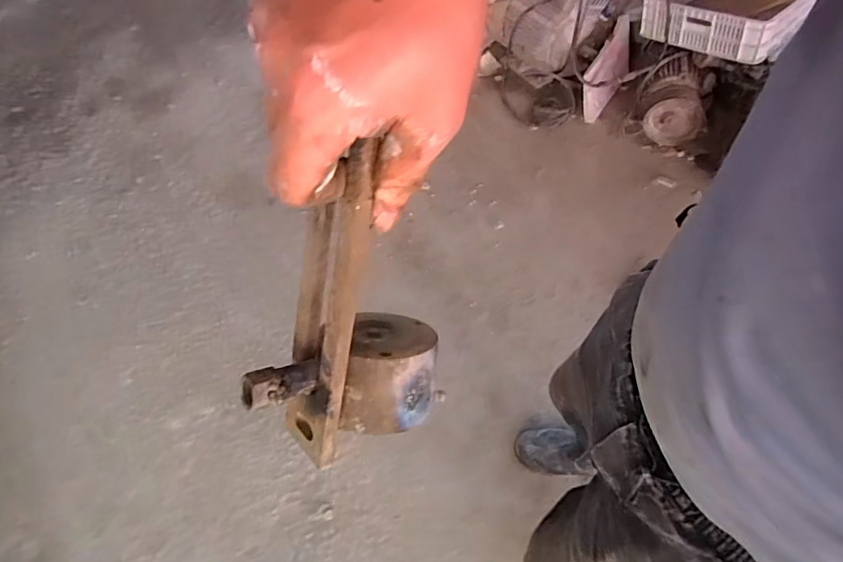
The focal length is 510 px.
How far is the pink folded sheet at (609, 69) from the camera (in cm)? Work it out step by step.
Endpoints: (626, 14), (587, 124)
Physical span ≈ 37.3 cm
Span in the image = √((626 - 587)² + (124 - 14)²) = 117 px
Distance = focal length · physical span / span in the image = 510 · 37.3 / 117 = 162.6 cm
